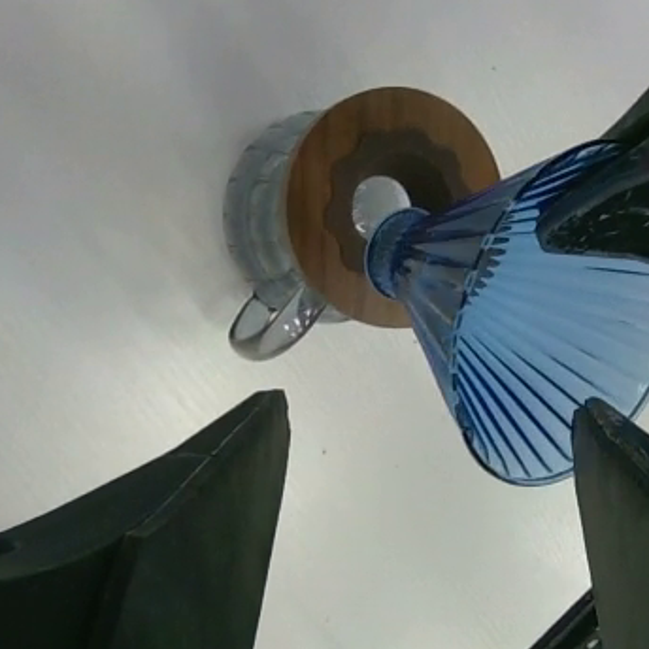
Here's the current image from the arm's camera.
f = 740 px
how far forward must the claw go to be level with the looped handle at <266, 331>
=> approximately 11.8 cm
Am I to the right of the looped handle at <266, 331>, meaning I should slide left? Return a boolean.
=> true
